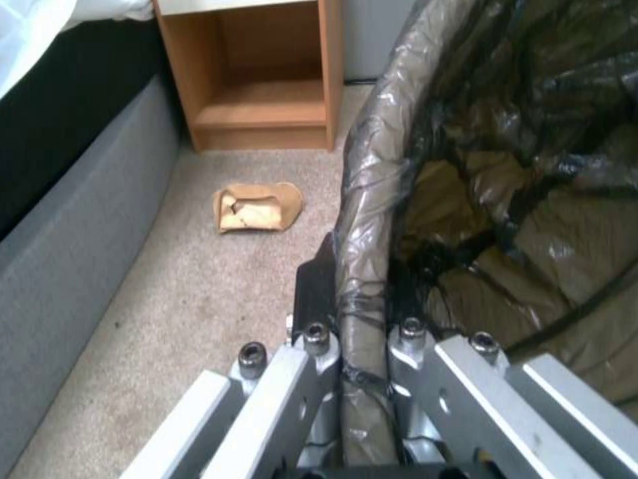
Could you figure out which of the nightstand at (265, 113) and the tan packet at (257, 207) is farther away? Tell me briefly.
The farther one is the nightstand.
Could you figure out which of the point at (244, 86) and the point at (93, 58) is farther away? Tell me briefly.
The farther one is the point at (244, 86).
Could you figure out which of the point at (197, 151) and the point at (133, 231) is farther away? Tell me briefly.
The farther one is the point at (197, 151).
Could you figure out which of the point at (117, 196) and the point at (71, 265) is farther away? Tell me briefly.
The farther one is the point at (117, 196).
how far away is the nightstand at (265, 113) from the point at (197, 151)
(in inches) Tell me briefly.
Straight line: 8.5 in.
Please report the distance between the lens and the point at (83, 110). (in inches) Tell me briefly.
The depth is 23.9 in.
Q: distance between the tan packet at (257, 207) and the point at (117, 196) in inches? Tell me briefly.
Estimated: 11.1 in.
